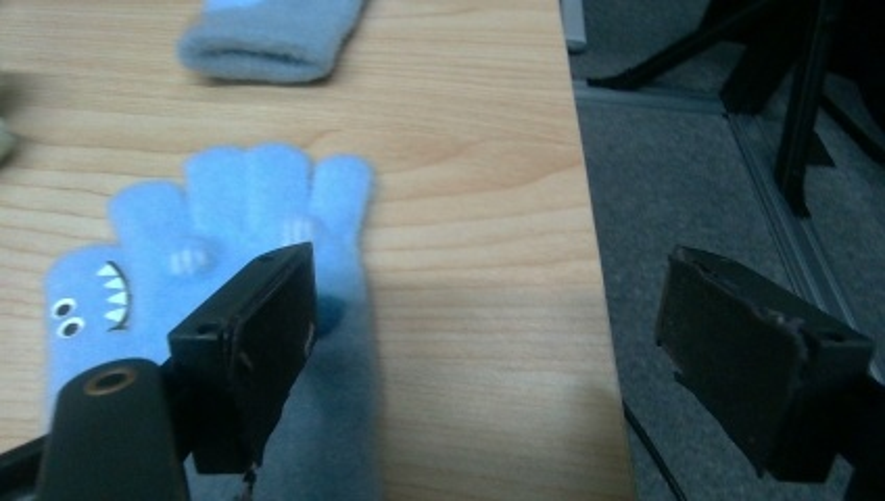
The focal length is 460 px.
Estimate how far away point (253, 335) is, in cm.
6.9
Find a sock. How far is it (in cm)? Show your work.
Location: (268, 40)
Opposite edges: (180, 41), (341, 41)
Apparent size = 341 - 180 = 161 px
Actual size ≈ 5.8 cm
Depth = focal length · actual size / apparent size = 460 · 5.8 / 161 = 16.6 cm
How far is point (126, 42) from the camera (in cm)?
19.6
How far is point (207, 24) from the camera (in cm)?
17.3
